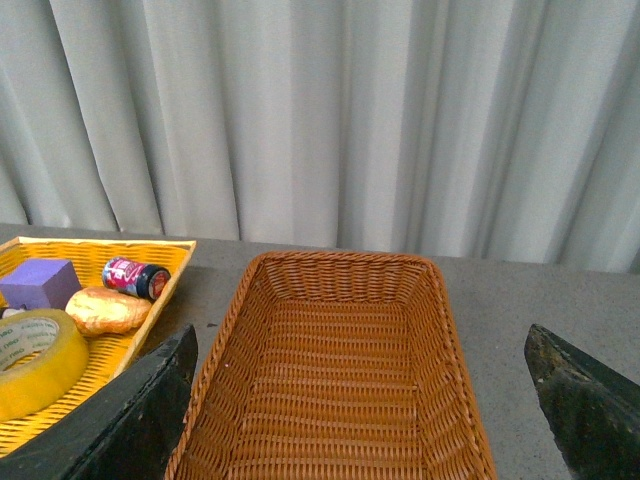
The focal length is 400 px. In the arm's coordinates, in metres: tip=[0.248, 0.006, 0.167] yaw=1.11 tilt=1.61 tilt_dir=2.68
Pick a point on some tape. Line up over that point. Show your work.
Tape: at (34, 384)
Going straight down, the gripper lands: below the image
Error right in the image ~ -0.295 m
Error up in the image ~ 0.200 m
Image right, in the arm's axes = (cos(yaw), sin(yaw)) = (cos(1.11), sin(1.11)) = (0.445, 0.896)
Image up, in the arm's axes = (-sin(yaw), cos(yaw)) = (-0.896, 0.445)
Move = error right * image right + error up * image up = -0.295 * (0.445, 0.896) + 0.200 * (-0.896, 0.445) = (-0.310, -0.175) m
New position = tip + move = (0.248, 0.006) + (-0.310, -0.175) = (-0.062, -0.169) m
Length of the move = sqrt((-0.310)**2 + (-0.175)**2) = 0.356 m
Already lined up (within 0.02 m)? 0.356 >= 0.02, so no
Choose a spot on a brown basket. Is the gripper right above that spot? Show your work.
Brown basket: at (334, 377)
Going straight down, the gripper lands: below the image
Error right in the image ~ 0.000 m
Error up in the image ~ 0.231 m
Image right, in the arm's axes = (cos(yaw), sin(yaw)) = (cos(1.11), sin(1.11)) = (0.445, 0.896)
Image up, in the arm's axes = (-sin(yaw), cos(yaw)) = (-0.896, 0.445)
Move = error right * image right + error up * image up = 0.000 * (0.445, 0.896) + 0.231 * (-0.896, 0.445) = (-0.207, 0.103) m
New position = tip + move = (0.248, 0.006) + (-0.207, 0.103) = (0.041, 0.109) m
Length of the move = sqrt((-0.207)**2 + 0.103**2) = 0.231 m
Lined up (within 0.02 m)? 0.231 >= 0.02, so no
